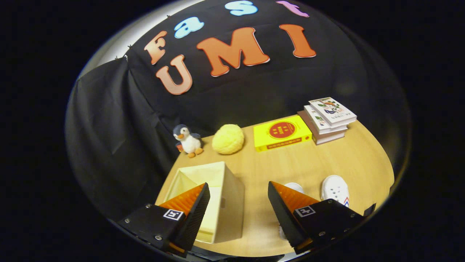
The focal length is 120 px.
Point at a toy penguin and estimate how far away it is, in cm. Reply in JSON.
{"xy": [188, 140], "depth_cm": 64.6}
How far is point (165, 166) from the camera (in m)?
0.936
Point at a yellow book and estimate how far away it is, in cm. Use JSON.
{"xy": [281, 133], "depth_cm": 50.7}
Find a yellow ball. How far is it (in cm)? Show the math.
Location: (228, 139)
Edge pixels: (212, 139), (244, 139)
Apparent size = 244 − 212 = 32 px
Physical size ≈ 15.2 cm
Depth = focal length × physical size / apparent size = 120 × 15.2 / 32 = 57.0 cm
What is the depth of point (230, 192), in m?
0.278
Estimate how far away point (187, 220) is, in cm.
6.6
